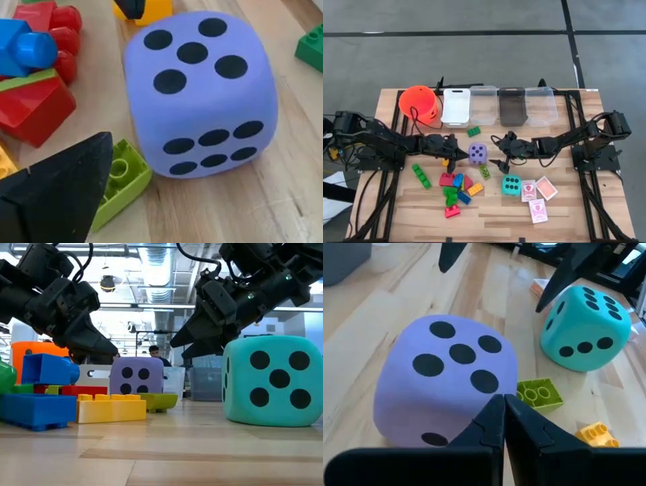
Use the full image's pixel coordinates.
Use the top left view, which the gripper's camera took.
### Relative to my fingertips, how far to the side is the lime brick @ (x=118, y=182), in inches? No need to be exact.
2 to the left

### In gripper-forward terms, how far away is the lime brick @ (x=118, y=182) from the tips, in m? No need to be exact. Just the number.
0.05

